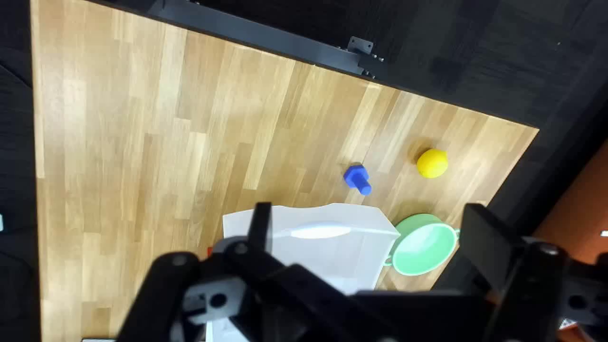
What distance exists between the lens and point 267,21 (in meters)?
1.22

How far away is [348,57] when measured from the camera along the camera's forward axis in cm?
134.8

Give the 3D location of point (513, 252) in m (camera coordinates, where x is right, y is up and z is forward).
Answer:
(0.074, -0.028, 0.123)

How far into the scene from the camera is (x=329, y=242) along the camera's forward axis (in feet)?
1.89

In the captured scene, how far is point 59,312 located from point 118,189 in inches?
12.96

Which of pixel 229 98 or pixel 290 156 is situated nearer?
pixel 229 98

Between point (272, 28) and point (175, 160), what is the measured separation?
2.548 feet

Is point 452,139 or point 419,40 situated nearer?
point 452,139

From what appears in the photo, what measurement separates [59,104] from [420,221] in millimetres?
686

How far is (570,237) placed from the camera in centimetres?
192.8

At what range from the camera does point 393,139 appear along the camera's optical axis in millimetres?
670

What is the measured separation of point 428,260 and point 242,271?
826 mm

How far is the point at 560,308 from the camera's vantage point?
0.08m

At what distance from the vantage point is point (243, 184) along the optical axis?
2.104 ft

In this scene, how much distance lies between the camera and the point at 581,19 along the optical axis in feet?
5.01

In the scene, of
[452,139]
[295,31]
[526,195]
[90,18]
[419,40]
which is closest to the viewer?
[90,18]

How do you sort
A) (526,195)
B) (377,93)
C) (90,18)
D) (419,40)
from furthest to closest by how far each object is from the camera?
(526,195)
(419,40)
(377,93)
(90,18)

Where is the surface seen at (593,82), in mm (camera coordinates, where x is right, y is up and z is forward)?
(1441, 447, 1739)

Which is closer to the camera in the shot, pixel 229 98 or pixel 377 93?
pixel 229 98

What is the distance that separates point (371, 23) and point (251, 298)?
1.36 m

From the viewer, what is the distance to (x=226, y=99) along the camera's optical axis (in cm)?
55.0

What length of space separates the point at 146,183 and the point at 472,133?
63.0 cm

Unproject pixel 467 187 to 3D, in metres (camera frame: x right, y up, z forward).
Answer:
(0.371, -0.035, 0.792)
